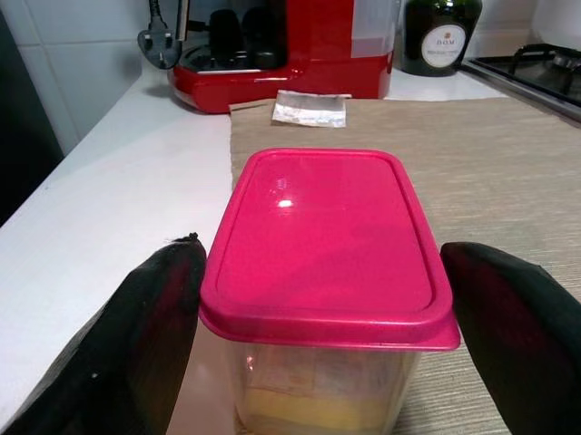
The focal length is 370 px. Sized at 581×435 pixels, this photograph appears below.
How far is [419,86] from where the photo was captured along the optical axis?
487 mm

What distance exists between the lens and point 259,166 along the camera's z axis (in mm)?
137

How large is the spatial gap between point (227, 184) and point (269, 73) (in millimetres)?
172

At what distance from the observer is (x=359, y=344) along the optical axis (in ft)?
0.260

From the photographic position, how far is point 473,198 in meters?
0.255

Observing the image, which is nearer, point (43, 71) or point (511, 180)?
point (511, 180)

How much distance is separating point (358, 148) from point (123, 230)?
0.200 m

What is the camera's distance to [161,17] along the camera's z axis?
1.292ft

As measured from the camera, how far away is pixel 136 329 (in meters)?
0.062

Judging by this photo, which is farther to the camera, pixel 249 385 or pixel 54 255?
pixel 54 255

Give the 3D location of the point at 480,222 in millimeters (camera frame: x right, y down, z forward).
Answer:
(117, 2, 232)

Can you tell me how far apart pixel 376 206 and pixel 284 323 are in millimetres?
53

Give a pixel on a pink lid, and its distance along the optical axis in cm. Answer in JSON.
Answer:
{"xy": [328, 236], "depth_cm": 10.4}

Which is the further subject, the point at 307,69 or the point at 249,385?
the point at 307,69

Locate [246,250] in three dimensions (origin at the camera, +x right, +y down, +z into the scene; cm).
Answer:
(-1.3, 0.8, 9.9)

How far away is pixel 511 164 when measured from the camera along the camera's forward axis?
297 mm

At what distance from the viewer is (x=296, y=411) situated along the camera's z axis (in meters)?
0.111
